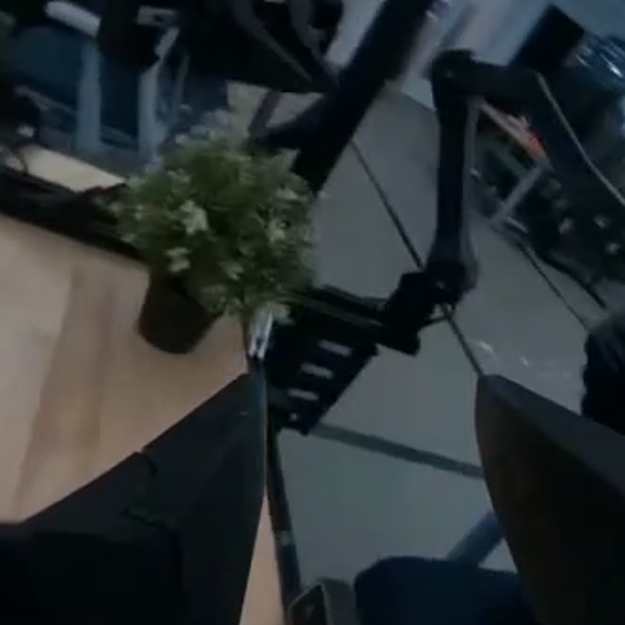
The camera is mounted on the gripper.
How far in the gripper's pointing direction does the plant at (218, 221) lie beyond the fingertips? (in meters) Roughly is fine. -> 0.41 m
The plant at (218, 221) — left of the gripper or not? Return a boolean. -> true
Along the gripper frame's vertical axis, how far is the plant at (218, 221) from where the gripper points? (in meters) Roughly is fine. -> down 0.06 m
